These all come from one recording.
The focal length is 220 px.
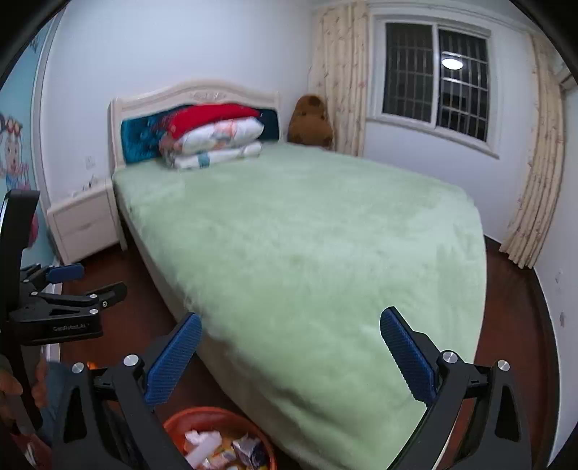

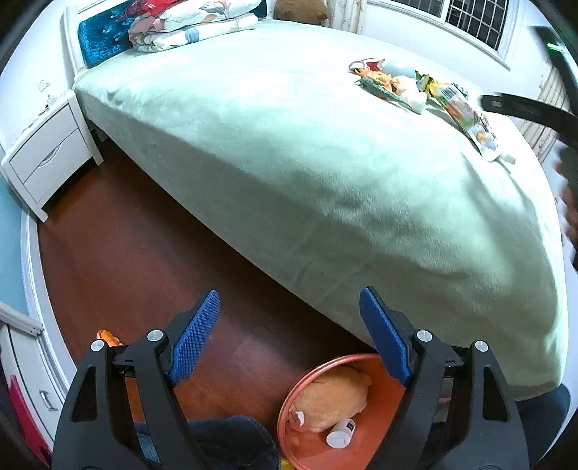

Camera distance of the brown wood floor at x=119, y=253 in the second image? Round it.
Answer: It's roughly 25 inches from the lens.
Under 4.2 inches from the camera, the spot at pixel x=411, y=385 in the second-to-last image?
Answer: Yes.
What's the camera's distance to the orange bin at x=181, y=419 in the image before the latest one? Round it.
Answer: It's roughly 12 inches from the lens.
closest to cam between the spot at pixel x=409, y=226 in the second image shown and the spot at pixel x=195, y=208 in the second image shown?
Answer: The spot at pixel x=409, y=226 in the second image shown is nearer.
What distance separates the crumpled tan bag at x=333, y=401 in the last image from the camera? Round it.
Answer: 14 inches from the camera.
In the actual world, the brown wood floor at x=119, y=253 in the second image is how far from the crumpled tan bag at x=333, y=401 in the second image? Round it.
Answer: Close to 32 inches.
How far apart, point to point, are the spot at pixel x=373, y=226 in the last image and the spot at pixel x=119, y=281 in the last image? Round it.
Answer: Straight line: 31 inches.
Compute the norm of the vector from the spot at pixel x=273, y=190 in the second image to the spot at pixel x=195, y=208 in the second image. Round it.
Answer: I get 10 inches.
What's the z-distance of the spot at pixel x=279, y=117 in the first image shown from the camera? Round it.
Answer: Looks like 87 inches.
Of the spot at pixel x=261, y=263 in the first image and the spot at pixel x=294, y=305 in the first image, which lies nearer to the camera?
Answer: The spot at pixel x=294, y=305 in the first image, by the look of it.
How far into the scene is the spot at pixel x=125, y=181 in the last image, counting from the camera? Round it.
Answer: About 32 inches from the camera.
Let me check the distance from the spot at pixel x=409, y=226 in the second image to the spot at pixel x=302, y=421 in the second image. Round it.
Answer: Looks like 16 inches.
